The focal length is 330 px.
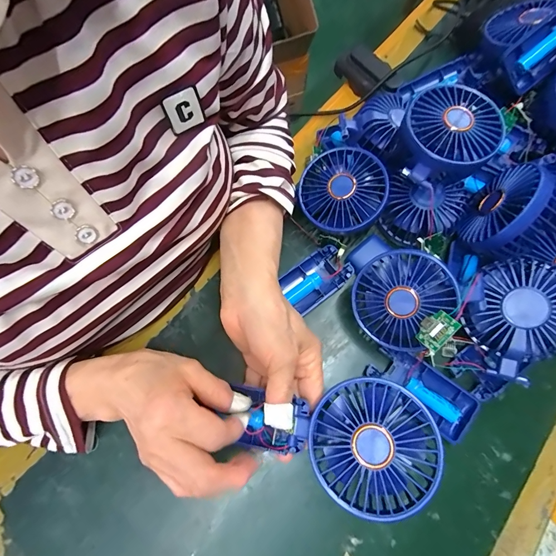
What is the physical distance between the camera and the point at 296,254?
353 mm

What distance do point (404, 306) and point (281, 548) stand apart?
0.719 feet

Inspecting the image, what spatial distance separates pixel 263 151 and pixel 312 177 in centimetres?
5.6

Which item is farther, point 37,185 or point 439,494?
point 439,494

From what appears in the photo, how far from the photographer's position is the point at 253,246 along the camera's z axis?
0.897 feet

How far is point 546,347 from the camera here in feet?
0.84

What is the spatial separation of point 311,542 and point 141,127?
329 mm

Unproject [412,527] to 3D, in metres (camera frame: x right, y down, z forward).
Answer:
(0.110, 0.204, 0.271)

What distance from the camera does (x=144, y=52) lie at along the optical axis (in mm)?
172

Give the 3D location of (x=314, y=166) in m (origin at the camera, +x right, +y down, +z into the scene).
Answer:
(0.037, -0.113, 0.335)

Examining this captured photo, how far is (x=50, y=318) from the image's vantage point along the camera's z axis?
0.22m

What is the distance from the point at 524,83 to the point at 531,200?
0.14 m

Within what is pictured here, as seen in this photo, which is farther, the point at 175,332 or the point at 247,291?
the point at 175,332

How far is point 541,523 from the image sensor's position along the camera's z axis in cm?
26.5

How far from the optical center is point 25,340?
0.708ft

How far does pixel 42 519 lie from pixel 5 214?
259 mm

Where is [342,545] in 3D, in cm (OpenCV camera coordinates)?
(5.2, 21.6, 26.8)

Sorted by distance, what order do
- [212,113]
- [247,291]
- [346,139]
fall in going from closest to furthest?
1. [212,113]
2. [247,291]
3. [346,139]

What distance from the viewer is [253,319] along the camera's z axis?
245mm

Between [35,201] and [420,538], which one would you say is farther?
[420,538]

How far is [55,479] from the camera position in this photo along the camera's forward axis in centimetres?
28.3

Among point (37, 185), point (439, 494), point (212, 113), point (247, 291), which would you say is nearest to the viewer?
point (37, 185)

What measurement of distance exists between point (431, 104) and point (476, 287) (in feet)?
0.56
